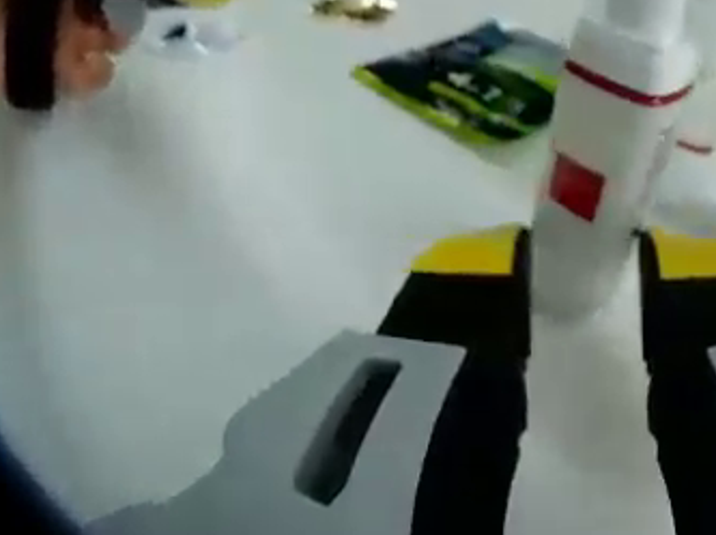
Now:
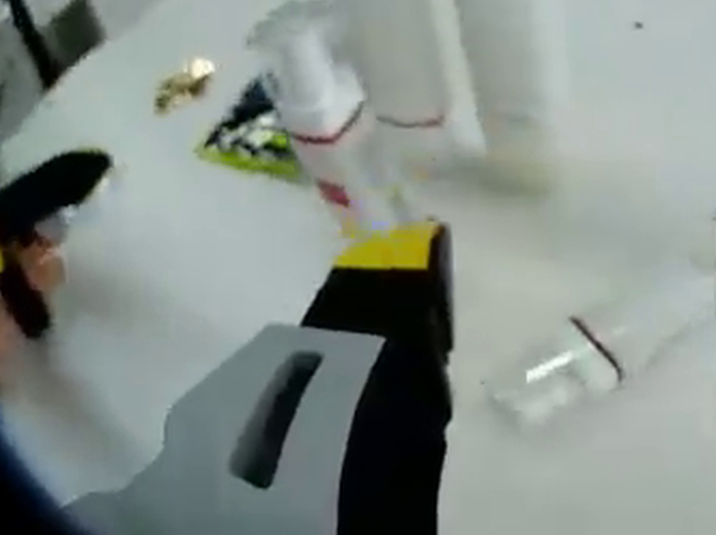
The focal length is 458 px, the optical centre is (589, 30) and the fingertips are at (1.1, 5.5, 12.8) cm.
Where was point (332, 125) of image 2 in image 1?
[666, 77]
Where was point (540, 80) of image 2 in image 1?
out of view
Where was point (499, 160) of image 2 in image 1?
out of view
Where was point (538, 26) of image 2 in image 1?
out of view
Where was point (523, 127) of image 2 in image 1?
out of view
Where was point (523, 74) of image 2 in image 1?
out of view
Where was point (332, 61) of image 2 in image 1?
out of view
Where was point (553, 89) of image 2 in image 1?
out of view
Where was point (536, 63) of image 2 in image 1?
out of view
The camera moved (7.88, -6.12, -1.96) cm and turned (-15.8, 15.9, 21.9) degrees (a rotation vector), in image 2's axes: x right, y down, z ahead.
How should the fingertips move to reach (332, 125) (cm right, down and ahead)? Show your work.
Match in image 1: (666, 77)
Lens distortion: too large to triangulate
Depth by eye ≈ 14.0 cm
Right of the camera ≈ -9.0 cm
Down from the camera ≈ 3.3 cm
From the fingertips = (right, down, depth) - fingertips = (-9.0, 3.3, 14.0) - (1.1, 5.5, 12.8) = (-10.1, -2.2, 1.2) cm
Would the fingertips close on that exact spot? no
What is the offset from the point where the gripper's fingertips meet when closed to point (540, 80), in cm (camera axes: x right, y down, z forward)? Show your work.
Match in image 1: out of view, so can't triangulate
Depth by eye ≈ 18.8 cm
Right of the camera = (x - centre x) · depth / focal length = (540 - 589) · 18.8 / 458 = -2.0 cm
Down from the camera = (y - centre y) · depth / focal length = (80 - 30) · 18.8 / 458 = 2.1 cm
From the fingertips = (right, down, depth) - fingertips = (-2.0, 2.1, 18.8) - (1.1, 5.5, 12.8) = (-3.1, -3.4, 6.0) cm
Would the fingertips close on that exact spot? no
